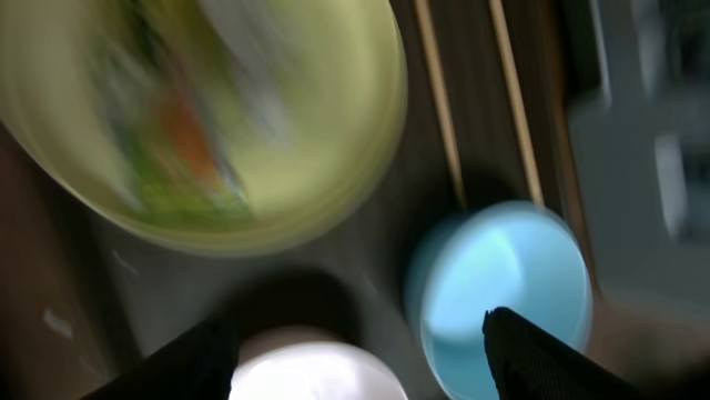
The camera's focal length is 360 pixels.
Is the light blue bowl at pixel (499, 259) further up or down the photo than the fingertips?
up
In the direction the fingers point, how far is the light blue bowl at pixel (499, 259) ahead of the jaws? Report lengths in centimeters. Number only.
14
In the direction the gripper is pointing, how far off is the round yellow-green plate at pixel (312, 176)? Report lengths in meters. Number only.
0.12
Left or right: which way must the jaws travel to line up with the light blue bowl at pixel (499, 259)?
right
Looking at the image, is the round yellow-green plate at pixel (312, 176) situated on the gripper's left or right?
left
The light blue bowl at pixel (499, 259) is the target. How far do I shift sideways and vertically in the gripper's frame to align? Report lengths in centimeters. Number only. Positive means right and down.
10, 7
